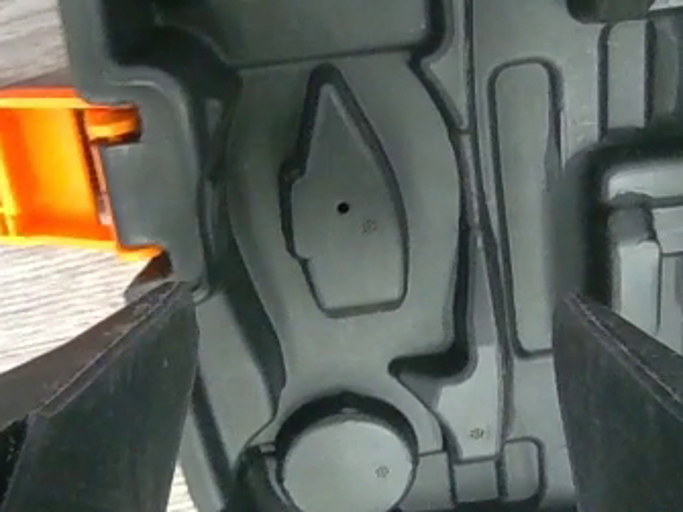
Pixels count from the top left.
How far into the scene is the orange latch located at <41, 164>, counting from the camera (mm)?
194 millimeters.
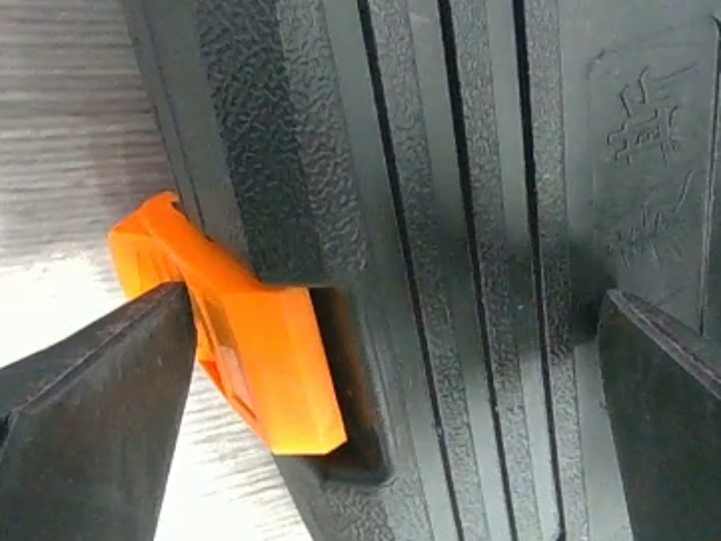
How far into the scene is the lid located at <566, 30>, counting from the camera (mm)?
111 millimeters.
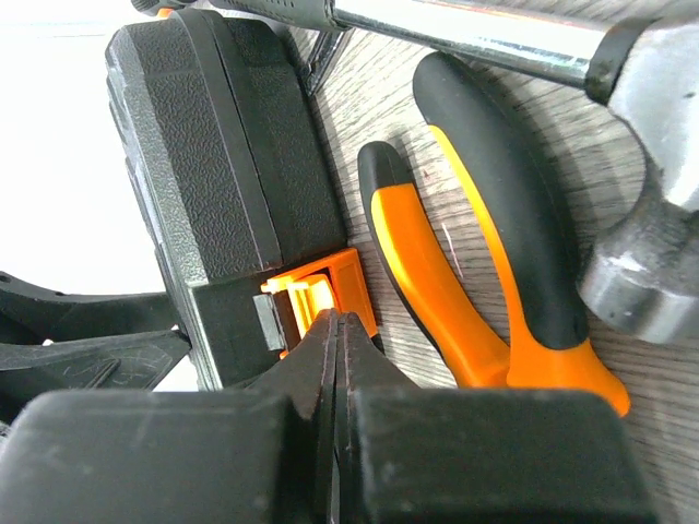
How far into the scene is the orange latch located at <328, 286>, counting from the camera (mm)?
150 millimeters.
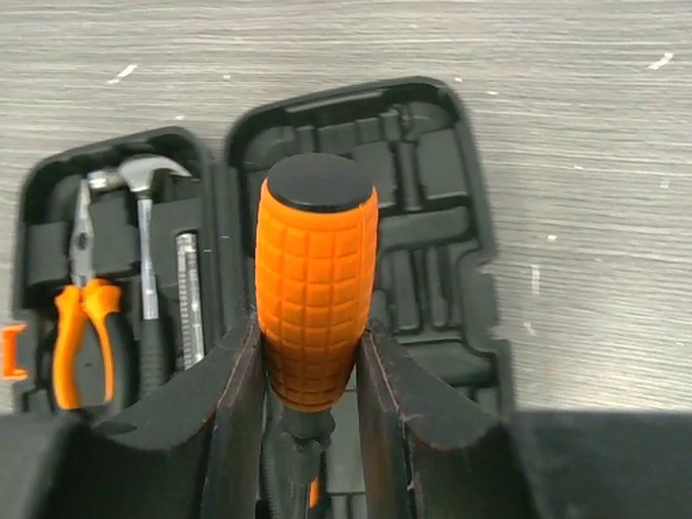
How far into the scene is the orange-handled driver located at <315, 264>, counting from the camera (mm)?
110 millimeters.
